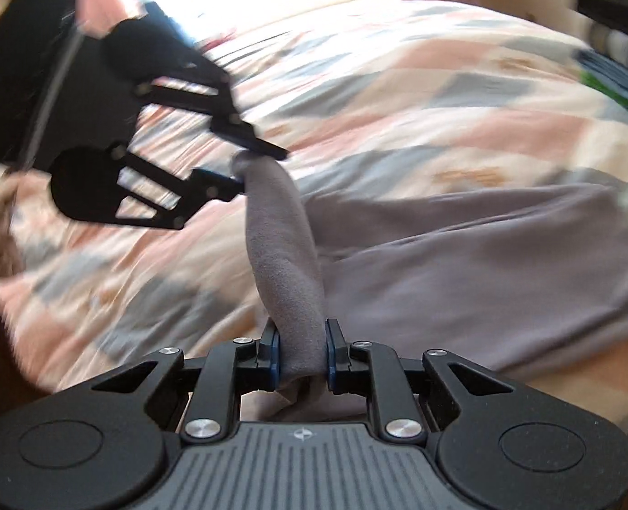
<question>Give the depth of the grey garment located at (465,262) relative to the camera.</question>
<answer>Around 244 millimetres</answer>
<question>Give the depth of the bed cover located at (398,95) relative to the camera.</question>
<answer>Around 511 millimetres</answer>
<question>Give the depth of point (277,43) relative to the camera.</question>
<answer>Around 1061 millimetres</answer>
<question>Give the depth of point (85,485) relative to the camera.</question>
<answer>Around 35 millimetres</answer>
<question>Give the depth of point (144,335) relative to the camera.</question>
<answer>Around 315 millimetres</answer>
<question>Give the depth of point (248,28) relative to the camera.</question>
<answer>Around 2221 millimetres</answer>
<question>Does point (491,165) fall at a range of less than 100 millimetres from the camera?</question>
<answer>No</answer>
